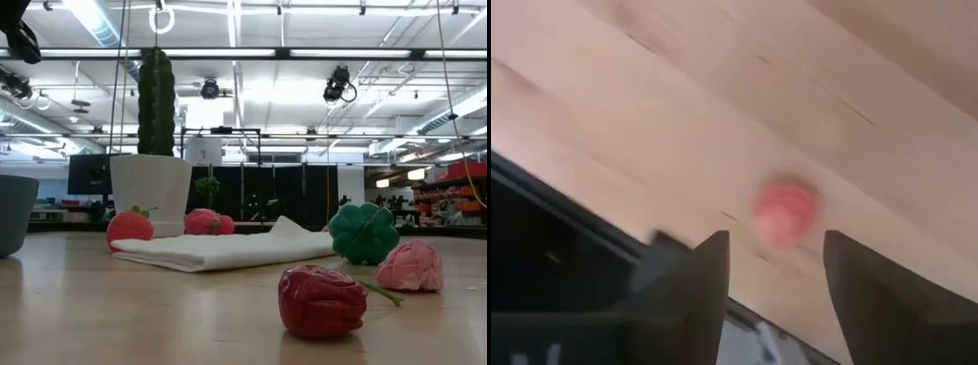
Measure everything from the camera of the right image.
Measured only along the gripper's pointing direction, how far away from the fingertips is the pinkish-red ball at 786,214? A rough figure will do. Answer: Roughly 0.04 m ahead of the tips.
